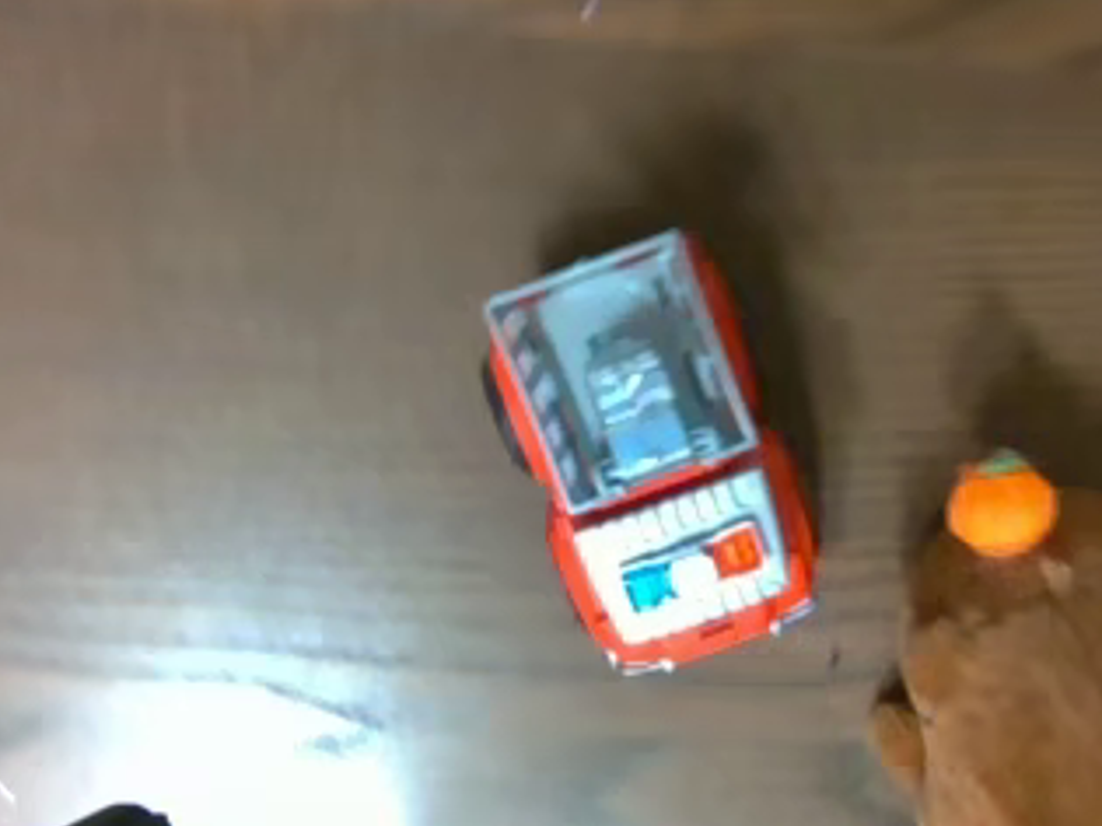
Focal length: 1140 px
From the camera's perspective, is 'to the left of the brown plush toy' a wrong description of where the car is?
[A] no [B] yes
A
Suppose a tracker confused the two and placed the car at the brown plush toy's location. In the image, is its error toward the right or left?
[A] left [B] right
B
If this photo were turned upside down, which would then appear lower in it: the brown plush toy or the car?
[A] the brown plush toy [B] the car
B
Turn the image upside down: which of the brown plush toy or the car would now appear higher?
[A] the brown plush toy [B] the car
A
